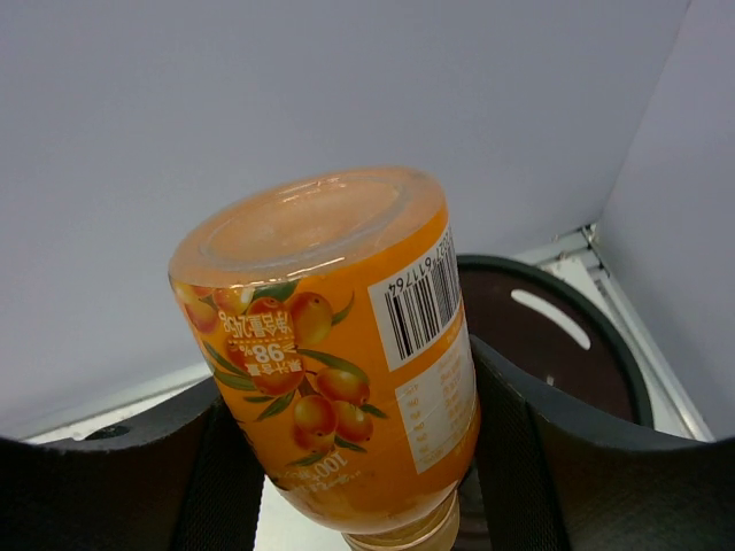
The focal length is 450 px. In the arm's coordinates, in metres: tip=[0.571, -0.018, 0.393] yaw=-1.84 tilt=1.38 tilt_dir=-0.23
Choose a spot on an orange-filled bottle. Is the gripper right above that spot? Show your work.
Orange-filled bottle: at (333, 333)
Where the gripper would land: (372, 337)
Gap right in the image: about 0.010 m (measured parallel to the ground, though from here the point appears left of the landing spot)
Gap up in the image: about -0.027 m
Image right, in the arm's axes = (cos(yaw), sin(yaw)) = (cos(-1.84), sin(-1.84)) = (-0.266, -0.964)
Image up, in the arm's axes = (-sin(yaw), cos(yaw)) = (0.964, -0.266)
Move = gap right * image right + gap up * image up = 0.010 * (-0.266, -0.964) + (-0.027) * (0.964, -0.266) = (-0.029, -0.002) m
Target = tip + move = (0.571, -0.018) + (-0.029, -0.002) = (0.542, -0.020) m
Distance to move = sqrt((-0.029)^2 + (-0.002)^2) = 0.029 m
Lined up (within 0.02 m)? 0.029 >= 0.02, so no
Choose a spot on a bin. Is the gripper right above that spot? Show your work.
Bin: at (539, 346)
Where the gripper would land: (372, 337)
Gap right in the image: about 0.083 m
Gap up in the image: about 0.064 m
Image right, in the arm's axes = (cos(yaw), sin(yaw)) = (cos(-1.84), sin(-1.84)) = (-0.266, -0.964)
Image up, in the arm's axes = (-sin(yaw), cos(yaw)) = (0.964, -0.266)
Move = gap right * image right + gap up * image up = 0.083 * (-0.266, -0.964) + 0.064 * (0.964, -0.266) = (0.040, -0.097) m
Target = tip + move = (0.571, -0.018) + (0.040, -0.097) = (0.611, -0.115) m
Distance to move = sqrt(0.040^2 + (-0.097)^2) = 0.105 m
Lined up (within 0.02 m)? 0.105 >= 0.02, so no
